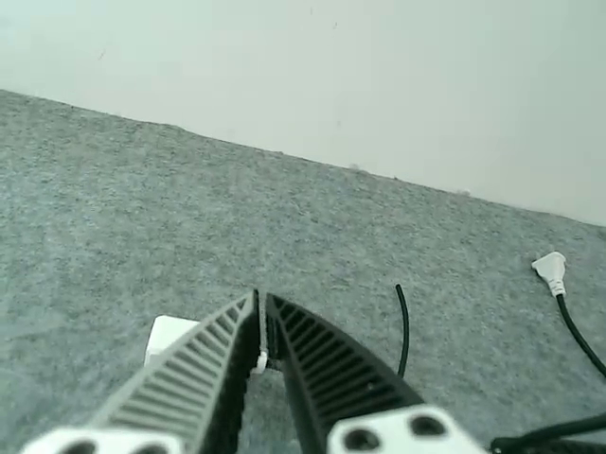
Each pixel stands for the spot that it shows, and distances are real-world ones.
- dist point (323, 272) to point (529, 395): 15 cm
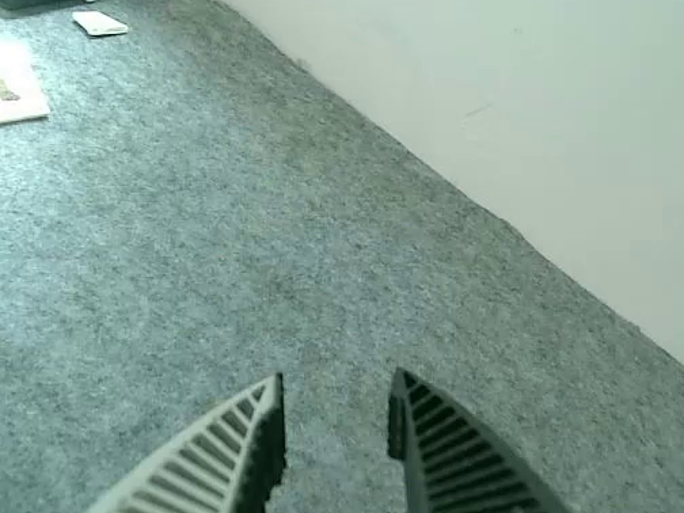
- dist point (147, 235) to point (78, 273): 4 cm
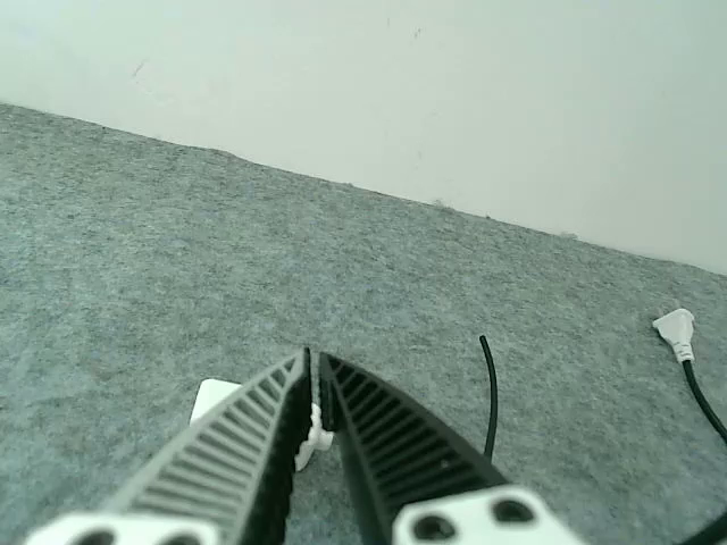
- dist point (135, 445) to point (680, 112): 42 cm
